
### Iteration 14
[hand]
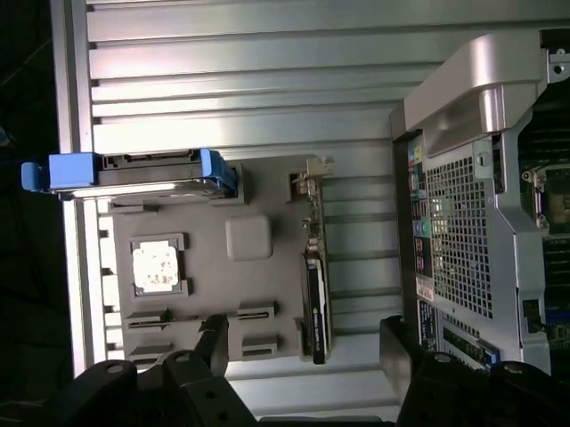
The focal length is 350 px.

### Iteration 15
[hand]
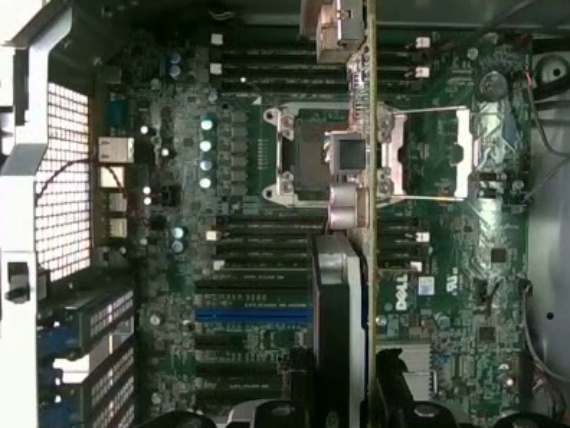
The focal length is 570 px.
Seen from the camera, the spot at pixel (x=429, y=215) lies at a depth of 41 cm.
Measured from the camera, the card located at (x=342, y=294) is 14 cm away.
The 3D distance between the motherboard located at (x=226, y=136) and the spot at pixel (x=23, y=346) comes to 20 cm.
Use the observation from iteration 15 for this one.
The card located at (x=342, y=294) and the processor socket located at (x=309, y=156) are 28 cm apart.
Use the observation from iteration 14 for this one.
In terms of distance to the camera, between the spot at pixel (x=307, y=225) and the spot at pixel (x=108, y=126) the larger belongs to the spot at pixel (x=108, y=126).
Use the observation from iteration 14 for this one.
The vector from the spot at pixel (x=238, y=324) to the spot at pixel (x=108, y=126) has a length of 25 cm.
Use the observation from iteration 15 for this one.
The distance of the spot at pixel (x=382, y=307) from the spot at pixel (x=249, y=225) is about 12 cm.
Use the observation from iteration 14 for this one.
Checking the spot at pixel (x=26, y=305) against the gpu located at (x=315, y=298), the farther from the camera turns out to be the spot at pixel (x=26, y=305).
